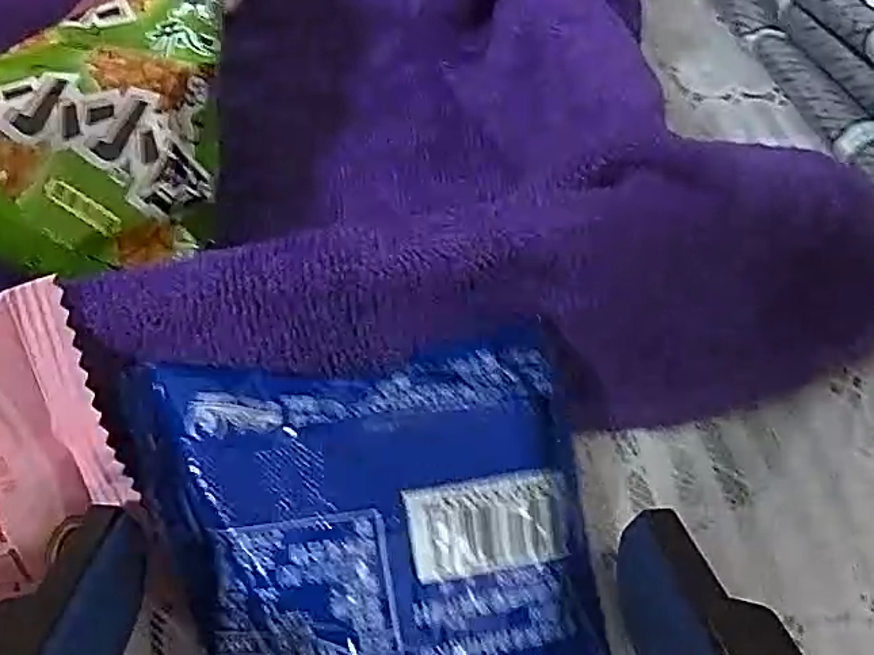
- Which side of the blue snack packet at (355,529), left or right in the camera view, faces away from the green snack pack?
- Right
- If the green snack pack slid sideways at a constant speed, which way, right or left, would get it out of the photo later?
- Right
- If the arm picks up objects in order from the right of the image to the left, which does it grab first, the barcode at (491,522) or the blue snack packet at (355,529)?
- The barcode
- If rows were numbered upward starting from the bottom edge, which of the green snack pack or the blue snack packet at (355,529) would be in a lower-numbered row?
- The blue snack packet
